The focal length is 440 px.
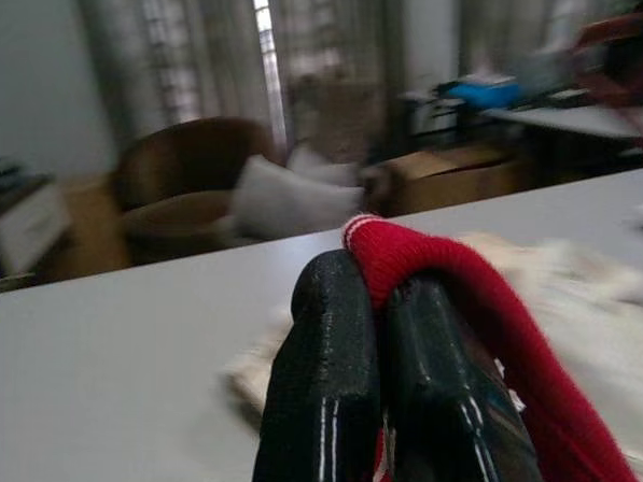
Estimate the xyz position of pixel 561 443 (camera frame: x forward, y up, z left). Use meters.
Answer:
(0.080, -0.037, -0.044)

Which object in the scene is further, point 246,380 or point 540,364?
point 246,380

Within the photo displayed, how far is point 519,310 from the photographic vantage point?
0.079 meters

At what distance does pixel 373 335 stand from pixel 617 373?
0.911 ft

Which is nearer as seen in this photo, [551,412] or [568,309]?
[551,412]

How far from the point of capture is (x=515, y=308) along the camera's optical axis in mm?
78

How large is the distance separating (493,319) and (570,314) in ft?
0.890

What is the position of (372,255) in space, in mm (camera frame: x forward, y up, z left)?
(79, -3, -9)

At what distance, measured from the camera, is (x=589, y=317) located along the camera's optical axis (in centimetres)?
30.2

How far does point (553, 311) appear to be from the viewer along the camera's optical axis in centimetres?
31.1

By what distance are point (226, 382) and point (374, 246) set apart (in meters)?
0.365

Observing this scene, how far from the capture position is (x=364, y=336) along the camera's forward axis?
0.066m

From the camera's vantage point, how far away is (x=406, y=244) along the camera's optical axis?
0.256 ft

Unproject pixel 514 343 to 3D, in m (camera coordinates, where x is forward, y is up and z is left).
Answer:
(0.079, -0.019, -0.035)

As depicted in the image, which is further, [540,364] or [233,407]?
[233,407]

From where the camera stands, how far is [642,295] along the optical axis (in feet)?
1.464

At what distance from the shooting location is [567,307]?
12.26 inches

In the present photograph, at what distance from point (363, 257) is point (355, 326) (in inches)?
0.67

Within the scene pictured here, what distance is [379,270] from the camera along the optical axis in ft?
0.249

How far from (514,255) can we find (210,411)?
30.3cm
